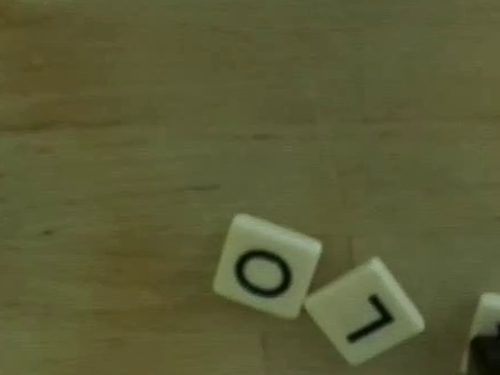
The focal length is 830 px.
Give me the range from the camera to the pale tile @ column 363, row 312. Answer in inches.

6.7 in.

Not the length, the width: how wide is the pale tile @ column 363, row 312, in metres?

0.019 m.

